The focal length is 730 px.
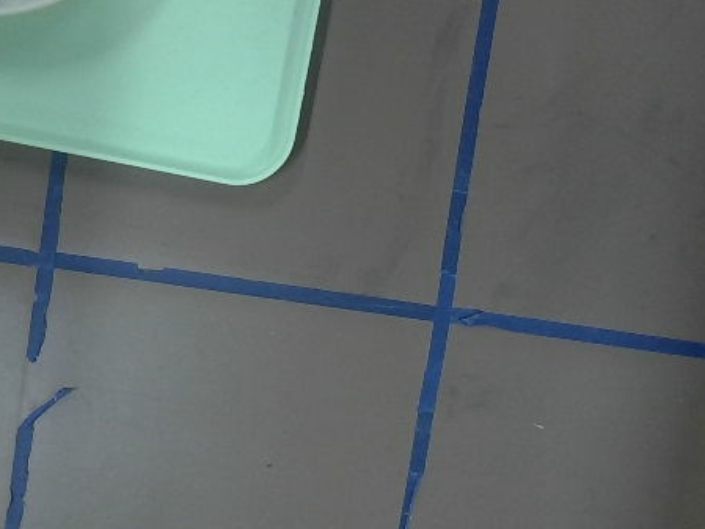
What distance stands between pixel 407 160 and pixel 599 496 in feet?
0.805

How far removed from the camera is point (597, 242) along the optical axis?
460 mm

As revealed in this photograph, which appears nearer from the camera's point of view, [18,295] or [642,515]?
[18,295]

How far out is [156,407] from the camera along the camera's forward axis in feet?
1.448

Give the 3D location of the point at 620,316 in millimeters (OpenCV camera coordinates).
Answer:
(168, 33, 463)

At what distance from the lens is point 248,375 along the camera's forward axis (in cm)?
44.5

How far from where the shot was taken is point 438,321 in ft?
1.489

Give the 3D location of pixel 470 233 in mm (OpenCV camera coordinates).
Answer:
(72, -19, 454)

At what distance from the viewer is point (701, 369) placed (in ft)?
1.537

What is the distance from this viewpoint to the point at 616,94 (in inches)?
18.05

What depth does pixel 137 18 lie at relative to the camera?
43.2 centimetres

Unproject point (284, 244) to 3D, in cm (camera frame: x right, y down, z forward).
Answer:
(-4.1, -1.2, 44.5)

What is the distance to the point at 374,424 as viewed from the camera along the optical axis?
452mm

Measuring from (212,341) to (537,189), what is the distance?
0.221 m

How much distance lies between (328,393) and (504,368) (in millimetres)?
111

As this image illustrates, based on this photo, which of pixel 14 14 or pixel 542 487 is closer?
pixel 14 14

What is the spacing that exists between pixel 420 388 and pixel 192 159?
0.649ft

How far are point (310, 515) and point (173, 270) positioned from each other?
0.574 feet

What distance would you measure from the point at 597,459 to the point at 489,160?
20.1 centimetres

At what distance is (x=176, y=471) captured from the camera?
44.3 centimetres
